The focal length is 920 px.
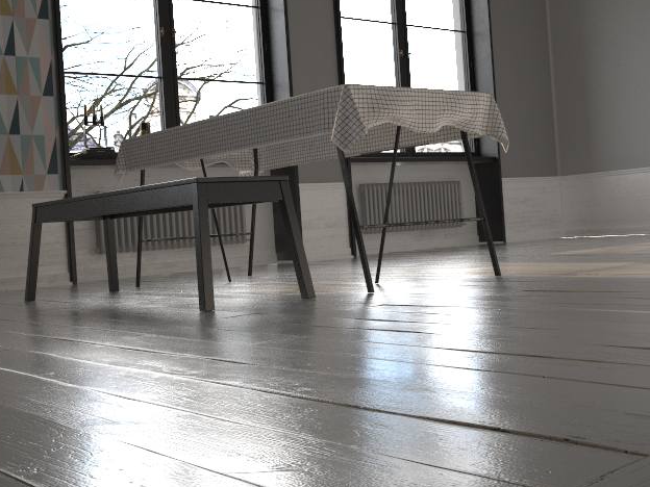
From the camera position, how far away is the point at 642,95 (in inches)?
321

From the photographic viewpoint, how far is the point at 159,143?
4.55 m

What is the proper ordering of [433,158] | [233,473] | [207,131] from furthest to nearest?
[433,158] > [207,131] > [233,473]

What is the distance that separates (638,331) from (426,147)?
4952cm

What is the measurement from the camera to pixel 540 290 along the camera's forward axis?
9.94 feet

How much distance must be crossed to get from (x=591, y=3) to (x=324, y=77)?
2.98 metres

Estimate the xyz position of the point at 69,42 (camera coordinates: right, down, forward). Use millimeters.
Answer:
(-10615, -8381, 38340)

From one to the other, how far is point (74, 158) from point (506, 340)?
4597mm

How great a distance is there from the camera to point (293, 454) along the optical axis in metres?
1.07

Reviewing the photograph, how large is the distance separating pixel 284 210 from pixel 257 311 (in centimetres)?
54

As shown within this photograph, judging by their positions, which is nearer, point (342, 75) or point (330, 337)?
point (330, 337)

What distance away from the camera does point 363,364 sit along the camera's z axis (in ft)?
5.59

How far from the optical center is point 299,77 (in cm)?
702

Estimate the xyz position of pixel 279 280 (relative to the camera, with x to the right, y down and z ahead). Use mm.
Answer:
(-231, 188, 4737)

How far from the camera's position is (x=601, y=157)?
853 cm

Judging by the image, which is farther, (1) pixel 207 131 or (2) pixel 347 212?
(2) pixel 347 212

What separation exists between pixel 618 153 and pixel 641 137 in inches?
10.9

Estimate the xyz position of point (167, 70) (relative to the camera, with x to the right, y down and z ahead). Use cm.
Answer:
(-112, -124, 656)

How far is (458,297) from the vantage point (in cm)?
300

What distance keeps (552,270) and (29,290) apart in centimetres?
242

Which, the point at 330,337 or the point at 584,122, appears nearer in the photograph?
the point at 330,337

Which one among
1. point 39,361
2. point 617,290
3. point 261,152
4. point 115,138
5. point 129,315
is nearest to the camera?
point 39,361

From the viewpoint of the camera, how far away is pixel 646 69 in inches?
319
